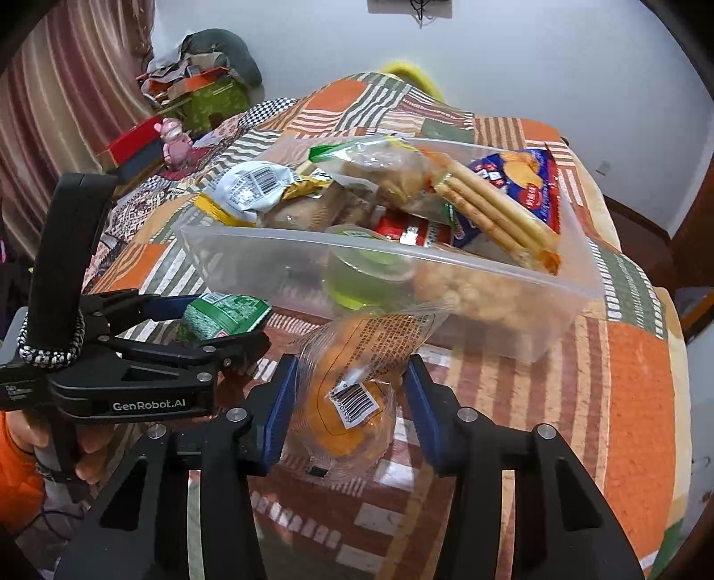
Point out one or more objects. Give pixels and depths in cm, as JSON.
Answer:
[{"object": "blue crisp bag", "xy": [521, 178], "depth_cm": 13.8}, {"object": "green jelly cup", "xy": [362, 277], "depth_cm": 13.5}]

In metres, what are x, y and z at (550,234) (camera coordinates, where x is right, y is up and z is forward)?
(0.109, 0.033, 0.117)

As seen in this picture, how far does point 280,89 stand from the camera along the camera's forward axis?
131.3cm

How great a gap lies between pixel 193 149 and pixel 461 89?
4.263 ft

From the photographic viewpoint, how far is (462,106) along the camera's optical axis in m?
1.122

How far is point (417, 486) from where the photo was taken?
0.107 m

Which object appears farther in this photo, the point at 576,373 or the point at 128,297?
the point at 128,297

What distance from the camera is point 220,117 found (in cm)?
99.2

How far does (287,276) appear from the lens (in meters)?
0.156

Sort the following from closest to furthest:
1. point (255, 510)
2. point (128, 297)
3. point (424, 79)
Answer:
point (255, 510)
point (128, 297)
point (424, 79)

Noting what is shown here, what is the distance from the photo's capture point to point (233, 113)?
1.308m

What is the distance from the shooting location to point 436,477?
0.359 feet

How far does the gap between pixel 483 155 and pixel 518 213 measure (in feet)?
0.334

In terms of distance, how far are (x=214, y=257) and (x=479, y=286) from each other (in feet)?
0.517

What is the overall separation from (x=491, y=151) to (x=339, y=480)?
0.825ft

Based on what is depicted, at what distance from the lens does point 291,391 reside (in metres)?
0.096

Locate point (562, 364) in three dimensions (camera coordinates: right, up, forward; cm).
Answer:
(13.7, -4.4, 13.4)

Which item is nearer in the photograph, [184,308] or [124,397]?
[124,397]
